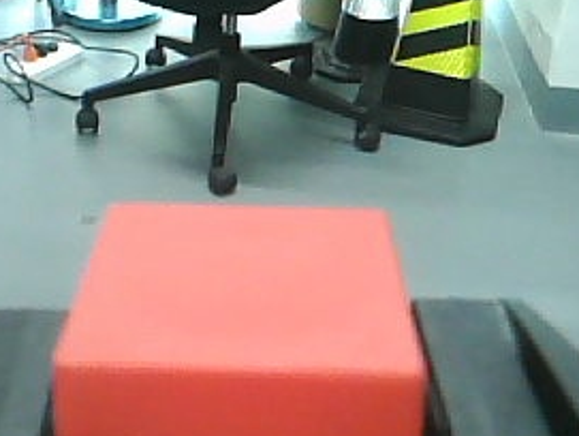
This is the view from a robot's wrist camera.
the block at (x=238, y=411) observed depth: 0.09 m
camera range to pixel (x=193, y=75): 2.30 m
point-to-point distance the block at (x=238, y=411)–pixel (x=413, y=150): 2.27 m
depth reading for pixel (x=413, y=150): 2.34 m
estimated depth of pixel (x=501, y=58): 2.81 m
